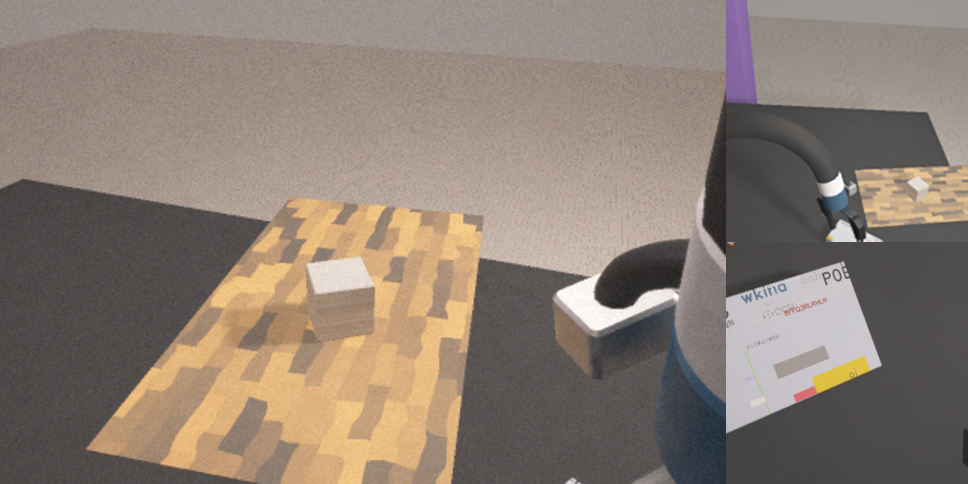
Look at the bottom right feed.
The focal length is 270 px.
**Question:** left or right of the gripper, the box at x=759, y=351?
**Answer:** Left.

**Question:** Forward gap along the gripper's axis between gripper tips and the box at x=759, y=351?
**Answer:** 6.4 centimeters.

